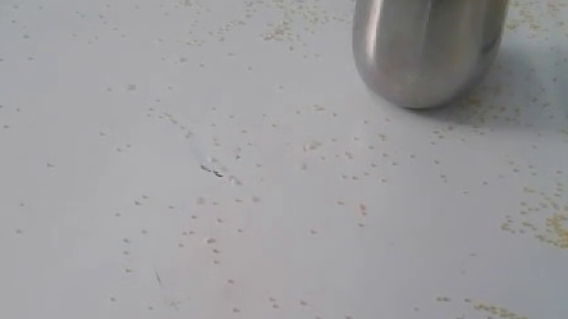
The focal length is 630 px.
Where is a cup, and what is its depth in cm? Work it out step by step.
Position in the image: (430, 7)
Edge pixels: (353, 29), (503, 29)
Span in pixels = 503 - 353 = 150 px
Physical span: about 7.1 cm
Depth = focal length * physical span / span in pixels = 630 * 7.1 / 150 = 29.8 cm
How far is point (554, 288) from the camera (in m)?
0.262
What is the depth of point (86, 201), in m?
0.310
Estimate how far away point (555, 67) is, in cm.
35.8
